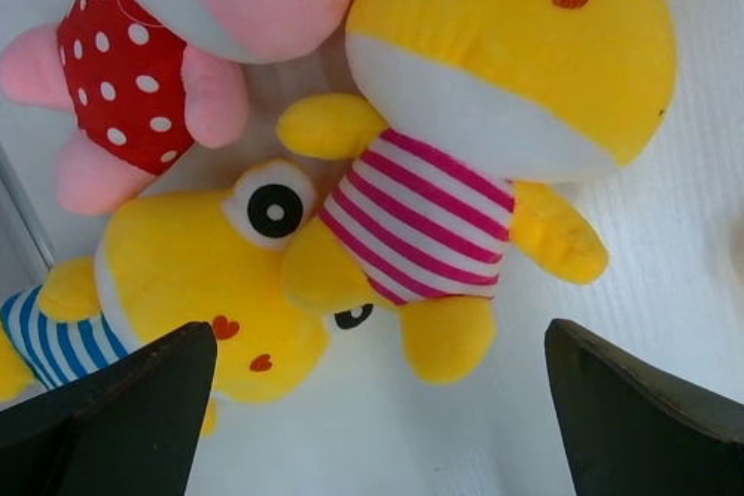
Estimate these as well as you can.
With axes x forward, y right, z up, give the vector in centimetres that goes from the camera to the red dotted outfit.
(23.5, -10.2, 8.2)
